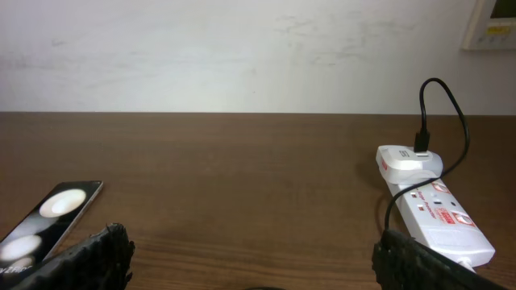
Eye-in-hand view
1. How far to go forward till I'm level with the white adapter located at <441, 226>?
Around 5.6 inches
2. What's the sideways correction so the jaws line up with the white adapter located at <441, 226>?
7.7 inches to the right
